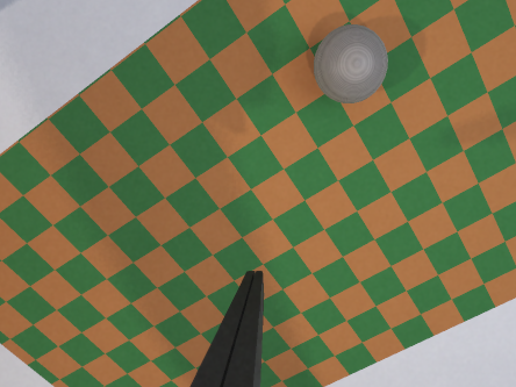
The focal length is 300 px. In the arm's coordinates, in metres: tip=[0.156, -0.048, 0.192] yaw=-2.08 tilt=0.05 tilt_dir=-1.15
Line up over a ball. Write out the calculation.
Ball: at (350, 64)
Where the gripper would land: (275, 183)
Error right in the picture: about 0.043 m
Error up in the picture: about 0.077 m
Picture right, in the arm's axes = (cos(yaw), sin(yaw)) = (cos(-2.08), sin(-2.08)) = (-0.487, -0.873)
Picture up, in the arm's axes = (-sin(yaw), cos(yaw)) = (0.873, -0.487)
Move = error right * picture right + error up * picture up = 0.043 * (-0.487, -0.873) + 0.077 * (0.873, -0.487) = (0.046, -0.075) m
Goal = tip + move = (0.156, -0.048) + (0.046, -0.075) = (0.202, -0.123) m
Distance to move = sqrt(0.046^2 + (-0.075)^2) = 0.088 m
Lined up before the move (within 0.02 m)? 0.088 >= 0.02, so no
